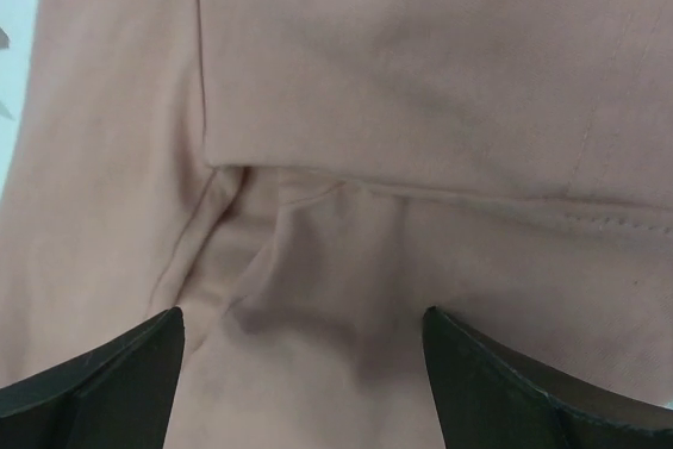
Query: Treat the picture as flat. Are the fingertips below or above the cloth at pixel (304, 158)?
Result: below
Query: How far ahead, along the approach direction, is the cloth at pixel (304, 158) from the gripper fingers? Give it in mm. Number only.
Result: 38
